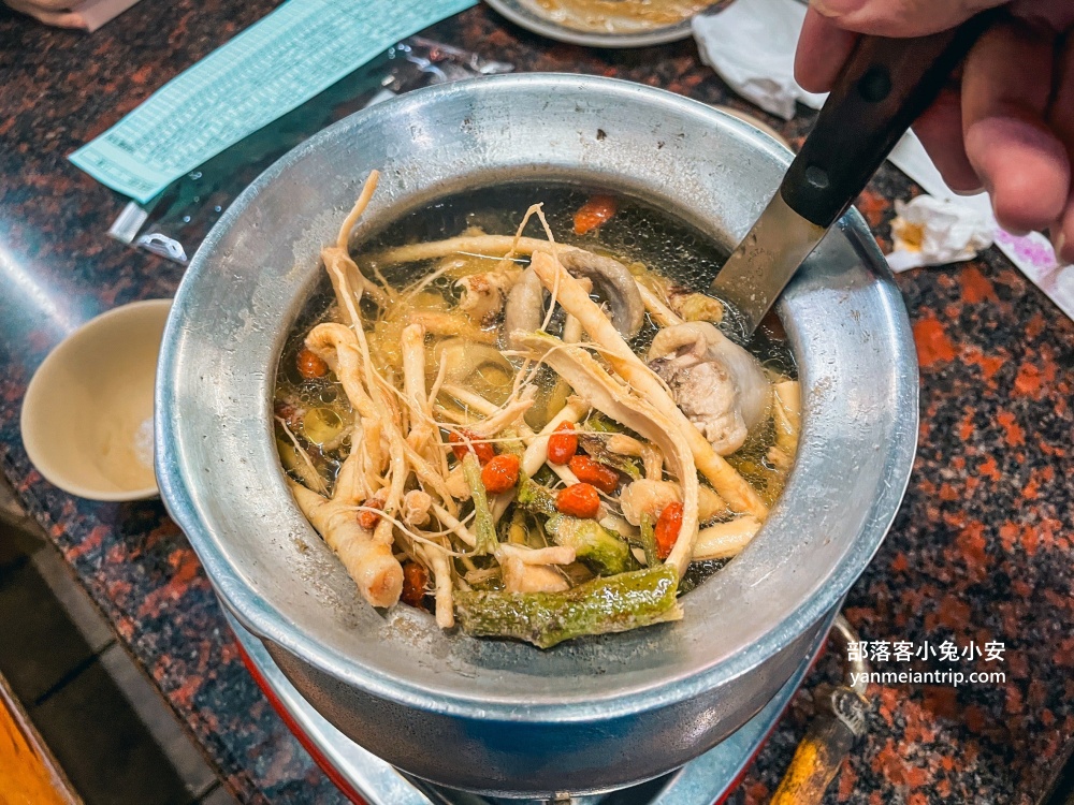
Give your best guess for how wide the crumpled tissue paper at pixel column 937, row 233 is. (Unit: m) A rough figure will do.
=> 0.04 metres
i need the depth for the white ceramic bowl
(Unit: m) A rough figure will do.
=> 0.49 metres
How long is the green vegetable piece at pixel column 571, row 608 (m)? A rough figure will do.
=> 0.07 metres
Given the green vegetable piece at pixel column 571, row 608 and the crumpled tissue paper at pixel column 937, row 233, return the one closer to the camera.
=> the green vegetable piece
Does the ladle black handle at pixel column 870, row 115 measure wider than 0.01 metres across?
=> yes
